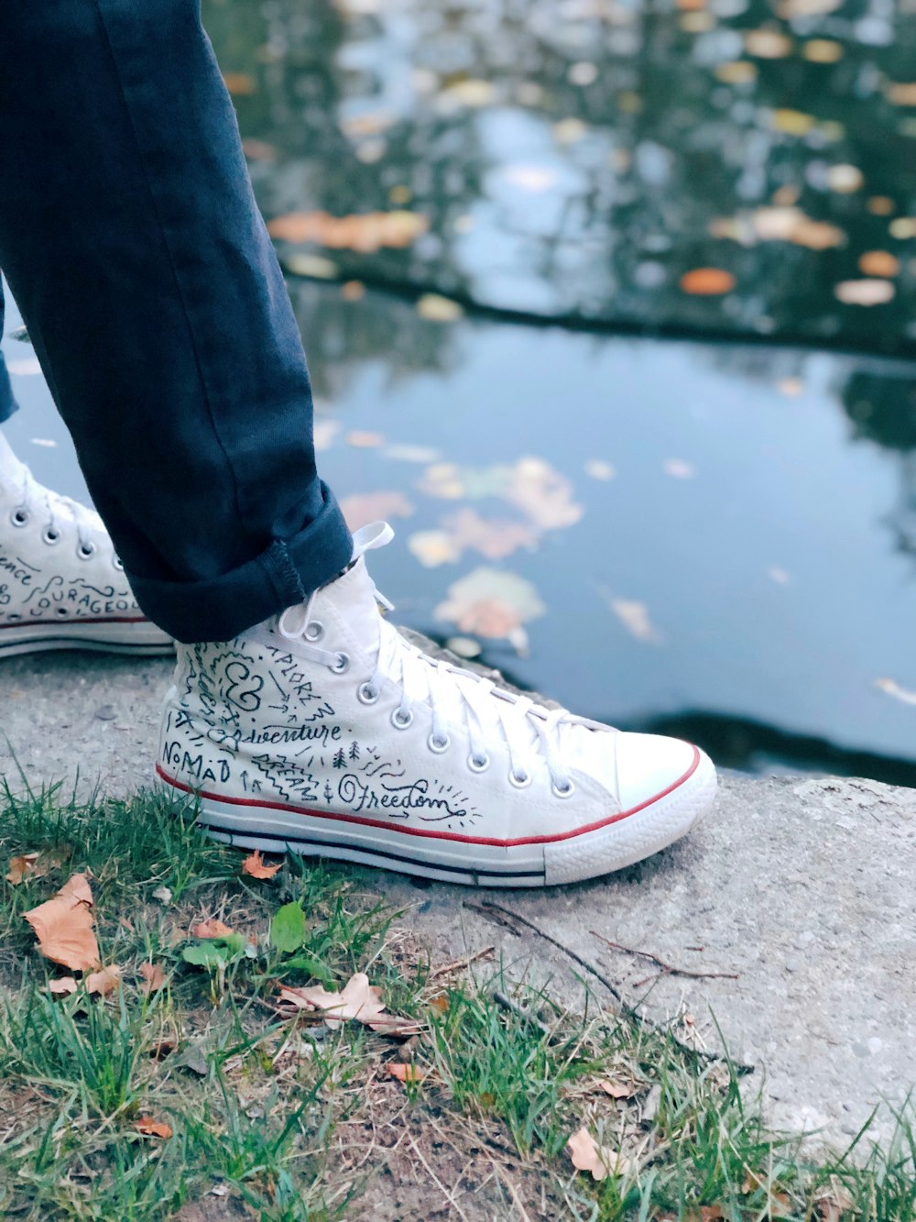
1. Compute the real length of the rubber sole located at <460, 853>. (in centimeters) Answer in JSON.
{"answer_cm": 27.1}
